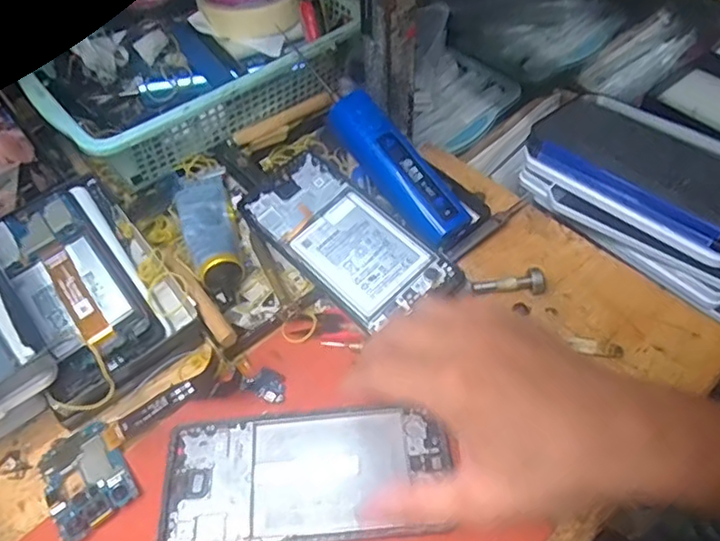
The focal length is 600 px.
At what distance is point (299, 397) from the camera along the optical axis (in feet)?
1.222

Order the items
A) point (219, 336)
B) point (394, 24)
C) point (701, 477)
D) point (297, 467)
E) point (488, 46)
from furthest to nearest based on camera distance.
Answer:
1. point (488, 46)
2. point (394, 24)
3. point (219, 336)
4. point (297, 467)
5. point (701, 477)

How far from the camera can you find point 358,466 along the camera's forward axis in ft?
1.128

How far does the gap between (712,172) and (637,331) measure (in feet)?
0.435

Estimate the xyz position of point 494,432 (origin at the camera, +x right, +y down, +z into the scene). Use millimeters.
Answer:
(60, 72, 266)

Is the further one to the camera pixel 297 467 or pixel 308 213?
pixel 308 213

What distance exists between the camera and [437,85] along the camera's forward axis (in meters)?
0.673

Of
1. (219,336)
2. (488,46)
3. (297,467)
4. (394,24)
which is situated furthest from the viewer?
(488,46)

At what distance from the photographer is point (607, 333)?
393 mm

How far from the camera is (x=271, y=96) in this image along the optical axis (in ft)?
1.622

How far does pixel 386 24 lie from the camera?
420 millimetres

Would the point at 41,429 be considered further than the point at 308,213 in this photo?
No

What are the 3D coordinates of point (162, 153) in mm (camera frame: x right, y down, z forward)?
(-153, -91, 466)

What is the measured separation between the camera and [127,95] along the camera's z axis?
0.518 meters

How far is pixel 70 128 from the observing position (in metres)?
0.427

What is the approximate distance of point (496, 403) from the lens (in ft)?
0.872

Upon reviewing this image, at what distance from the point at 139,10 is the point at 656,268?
48.5 cm

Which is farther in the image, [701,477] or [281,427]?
[281,427]

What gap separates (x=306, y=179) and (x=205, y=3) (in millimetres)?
191

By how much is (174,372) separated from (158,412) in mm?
30

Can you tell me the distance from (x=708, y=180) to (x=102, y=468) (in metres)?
0.437

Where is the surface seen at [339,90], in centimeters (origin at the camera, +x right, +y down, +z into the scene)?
(-1.7, -15.3, 51.1)

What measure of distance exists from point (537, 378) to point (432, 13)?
55.9cm
